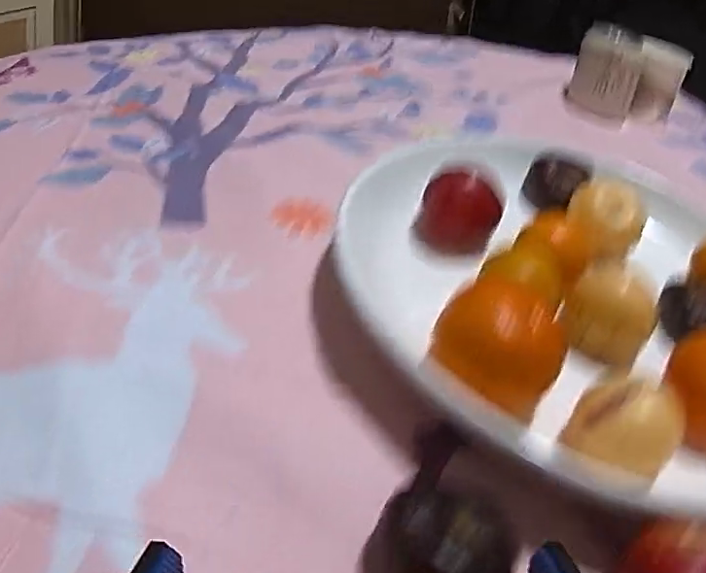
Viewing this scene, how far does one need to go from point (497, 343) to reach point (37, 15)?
1.288 metres

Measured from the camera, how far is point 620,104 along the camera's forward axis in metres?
0.539

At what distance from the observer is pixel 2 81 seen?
0.478 meters

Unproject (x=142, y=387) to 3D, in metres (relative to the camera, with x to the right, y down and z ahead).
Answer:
(-0.076, 0.034, 0.203)

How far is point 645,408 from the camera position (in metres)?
0.179

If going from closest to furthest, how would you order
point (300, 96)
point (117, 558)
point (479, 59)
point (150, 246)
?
point (117, 558) < point (150, 246) < point (300, 96) < point (479, 59)

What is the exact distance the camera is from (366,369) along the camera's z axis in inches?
8.99

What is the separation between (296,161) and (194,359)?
7.12 inches

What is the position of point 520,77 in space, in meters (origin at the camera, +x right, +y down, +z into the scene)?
(0.177, -0.232, 0.605)

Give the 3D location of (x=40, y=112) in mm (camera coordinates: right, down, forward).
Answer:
(-242, -148, 415)

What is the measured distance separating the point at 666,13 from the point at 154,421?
161.1 centimetres

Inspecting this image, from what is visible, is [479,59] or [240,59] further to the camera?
[479,59]

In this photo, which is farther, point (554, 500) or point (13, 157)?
point (13, 157)

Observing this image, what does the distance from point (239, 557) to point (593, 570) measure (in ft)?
0.377

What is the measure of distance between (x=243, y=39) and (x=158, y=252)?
0.395 meters

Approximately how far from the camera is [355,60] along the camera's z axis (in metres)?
0.557

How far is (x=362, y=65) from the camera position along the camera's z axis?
0.547 meters

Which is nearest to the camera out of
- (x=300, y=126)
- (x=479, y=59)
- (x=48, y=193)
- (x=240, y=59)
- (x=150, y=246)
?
(x=150, y=246)

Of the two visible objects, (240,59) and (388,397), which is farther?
(240,59)

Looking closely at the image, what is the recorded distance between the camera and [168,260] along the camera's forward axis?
268mm

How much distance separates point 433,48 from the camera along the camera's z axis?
0.633 metres

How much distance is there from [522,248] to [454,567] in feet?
0.477

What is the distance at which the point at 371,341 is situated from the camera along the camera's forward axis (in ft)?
0.791
